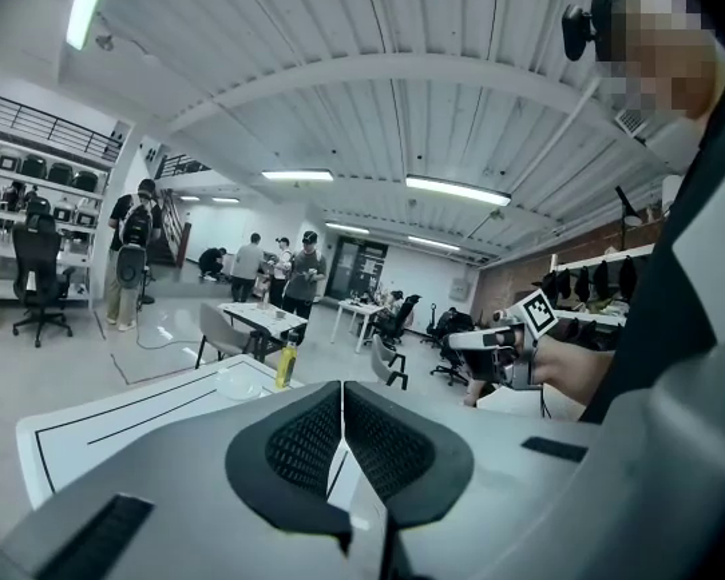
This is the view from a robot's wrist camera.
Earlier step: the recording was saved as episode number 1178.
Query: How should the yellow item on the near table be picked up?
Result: Grip it gently around the sides and keep it upright.
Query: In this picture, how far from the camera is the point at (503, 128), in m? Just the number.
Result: 1.49
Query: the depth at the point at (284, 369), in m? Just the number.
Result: 0.66
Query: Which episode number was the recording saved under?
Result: Episode 1178
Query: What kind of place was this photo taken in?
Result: A large indoor workshop or lab
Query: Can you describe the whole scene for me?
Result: A gripper with two dark, textured fingers is in the foreground, over a white table. Behind it is a large indoor space with several people, tables, office chairs and shelves under a white ribbed ceiling with strip lights. On the right, someone close to the camera has a device with a black and white square marker at their hand.
